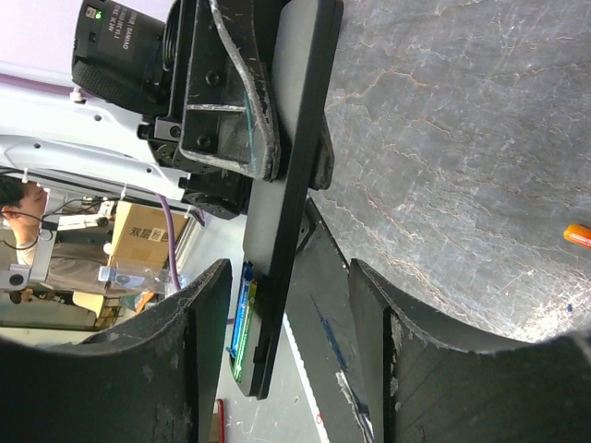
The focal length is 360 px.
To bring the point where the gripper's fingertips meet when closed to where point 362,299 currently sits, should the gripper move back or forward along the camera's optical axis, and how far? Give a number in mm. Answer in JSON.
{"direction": "back", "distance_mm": 30}

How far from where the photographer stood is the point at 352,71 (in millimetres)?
452

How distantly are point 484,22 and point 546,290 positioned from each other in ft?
0.736

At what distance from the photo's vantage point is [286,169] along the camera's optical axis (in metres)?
0.119

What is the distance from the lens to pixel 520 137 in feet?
0.830

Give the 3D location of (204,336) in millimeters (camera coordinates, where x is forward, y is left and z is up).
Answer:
(101, 25, -32)

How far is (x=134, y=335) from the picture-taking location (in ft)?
0.248

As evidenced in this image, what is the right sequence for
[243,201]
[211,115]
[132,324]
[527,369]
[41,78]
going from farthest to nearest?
[243,201]
[41,78]
[211,115]
[132,324]
[527,369]

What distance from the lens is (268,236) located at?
12.9 centimetres

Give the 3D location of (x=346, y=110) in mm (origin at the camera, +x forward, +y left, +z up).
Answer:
(443, -65, 137)

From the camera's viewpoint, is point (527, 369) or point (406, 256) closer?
point (527, 369)

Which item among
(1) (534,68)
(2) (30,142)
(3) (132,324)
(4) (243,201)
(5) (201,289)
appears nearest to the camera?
(3) (132,324)

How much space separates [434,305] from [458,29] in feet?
0.806

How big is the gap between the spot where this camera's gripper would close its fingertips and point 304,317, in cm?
28.7

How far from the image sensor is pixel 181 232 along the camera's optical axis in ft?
3.011

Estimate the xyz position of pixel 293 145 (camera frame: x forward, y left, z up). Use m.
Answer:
(0.116, 0.000, 0.025)

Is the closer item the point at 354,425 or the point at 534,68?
the point at 534,68

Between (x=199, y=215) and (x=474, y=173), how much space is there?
0.655m

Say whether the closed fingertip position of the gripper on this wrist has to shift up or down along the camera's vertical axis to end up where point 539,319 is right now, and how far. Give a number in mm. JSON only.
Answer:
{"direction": "down", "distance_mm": 42}

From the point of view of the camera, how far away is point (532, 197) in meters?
0.238

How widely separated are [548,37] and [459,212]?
0.446ft

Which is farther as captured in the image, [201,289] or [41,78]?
[41,78]

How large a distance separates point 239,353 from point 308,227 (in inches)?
12.11

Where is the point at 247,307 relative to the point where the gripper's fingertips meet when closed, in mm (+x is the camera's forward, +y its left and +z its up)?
(-9, 16, -15)

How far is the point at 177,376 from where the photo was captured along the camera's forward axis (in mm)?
77

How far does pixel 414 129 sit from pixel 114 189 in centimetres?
61.7

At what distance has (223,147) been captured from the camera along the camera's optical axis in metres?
0.164
